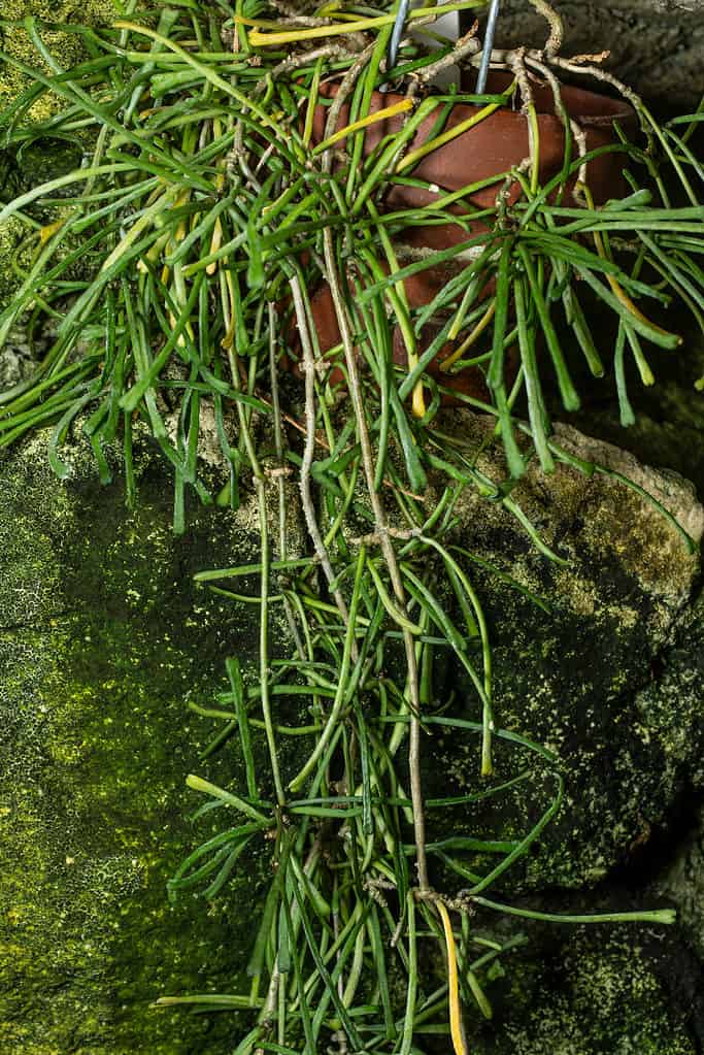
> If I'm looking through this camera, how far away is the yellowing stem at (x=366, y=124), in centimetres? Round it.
67
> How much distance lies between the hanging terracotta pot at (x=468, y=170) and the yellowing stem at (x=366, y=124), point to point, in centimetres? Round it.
5
